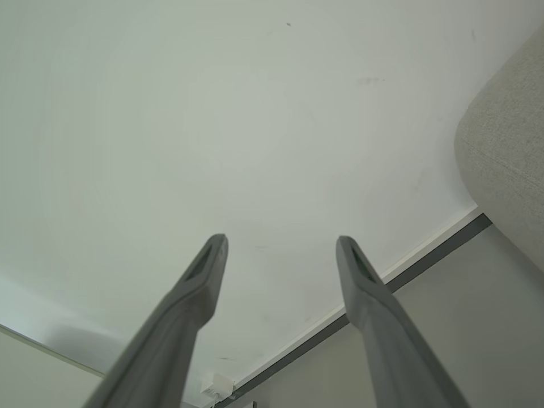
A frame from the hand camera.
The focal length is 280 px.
The distance from the camera to the surface at (x=528, y=64) is 293 millimeters.
From the surface at (x=431, y=281) to the surface at (x=12, y=110) it is 977 millimeters.
From the viewpoint of this photo, the surface at (x=25, y=77) is 539 millimeters away.
Along the optical axis, the surface at (x=281, y=372) is offset behind the surface at (x=431, y=281) by 257 millimeters.
The surface at (x=84, y=15) sits 483 millimeters from the camera.
In this image, the depth of the surface at (x=12, y=110) is roughly 572 millimeters.
